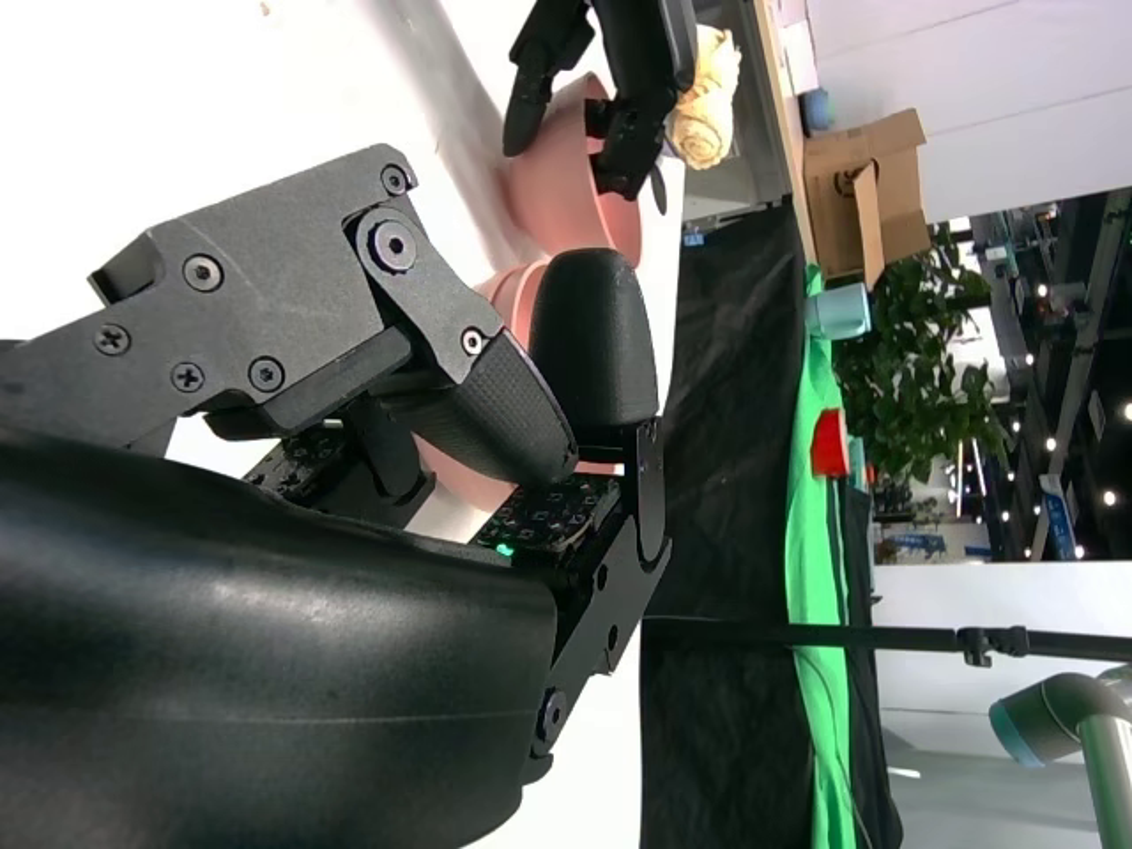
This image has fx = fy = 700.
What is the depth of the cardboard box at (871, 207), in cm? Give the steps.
True size ≈ 36.0 cm
Edges: (860, 127), (880, 271)
Size in pixels = √((880 − 860)² + (271 − 127)²) = 145 px
Distance = focal length × true size ÷ size in pixels = 700 × 36.0 ÷ 145 = 173.8 cm
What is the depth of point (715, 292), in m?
1.01
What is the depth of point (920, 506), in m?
4.85
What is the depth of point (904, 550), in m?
4.93
